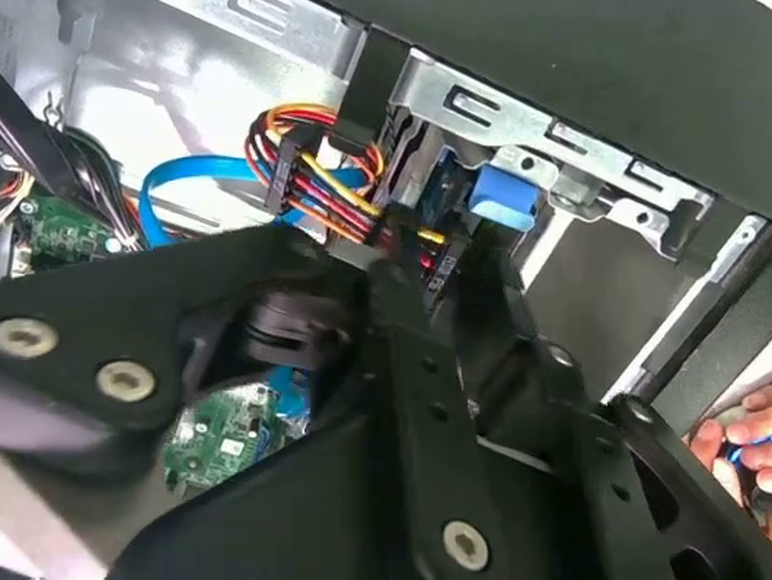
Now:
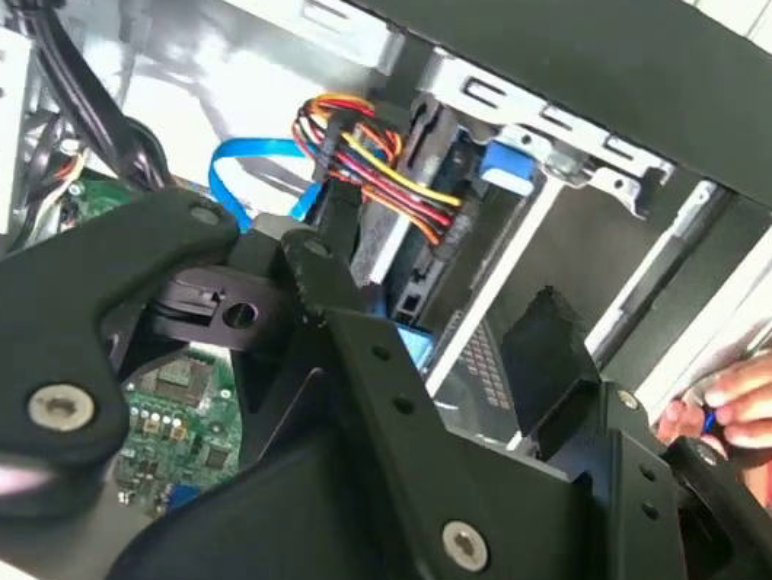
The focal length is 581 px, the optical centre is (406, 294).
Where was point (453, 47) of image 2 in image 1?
[432, 48]
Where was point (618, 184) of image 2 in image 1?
[642, 218]
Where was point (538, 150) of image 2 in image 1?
[542, 177]
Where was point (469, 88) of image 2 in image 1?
[455, 100]
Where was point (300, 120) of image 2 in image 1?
[254, 136]
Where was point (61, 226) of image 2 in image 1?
[14, 249]
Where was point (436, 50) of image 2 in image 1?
[412, 52]
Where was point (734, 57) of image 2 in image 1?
out of view
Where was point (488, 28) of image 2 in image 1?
[476, 23]
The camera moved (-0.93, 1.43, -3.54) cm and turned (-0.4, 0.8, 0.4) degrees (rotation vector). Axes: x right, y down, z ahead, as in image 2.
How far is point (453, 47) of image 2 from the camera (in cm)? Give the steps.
Same point in image 1: (432, 48)
Lens distortion: small
With the camera's turn undone = (432, 48) rotated by (0.4, -0.8, -0.4) degrees = (422, 43)
Shift in x = 422 - 453 = -31 px
Pixels from centre = 422 - 406 = 16 px
Depth = (focal length · move right - pixels from centre · move ahead) / shift = (581 · (-0.93) - 16 · (-3.54)) / (-31) = (-540.33 - (-56.64)) / (-31) = -483.69 / (-31) = 15.6 cm
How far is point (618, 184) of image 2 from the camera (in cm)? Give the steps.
Same point in image 1: (642, 218)
Lens distortion: small
With the camera's turn undone = (642, 218) rotated by (0.4, -0.8, -0.4) degrees = (632, 213)
Shift in y = 213 - 184 = 29 px
Pixels from centre = 213 - 294 = -81 px
Depth = (focal length · move down - pixels from centre · move ahead) / shift = (581 · 1.43 - (-81) · (-3.54)) / 29 = (830.83 - 286.74) / 29 = 544.09 / 29 = 18.8 cm
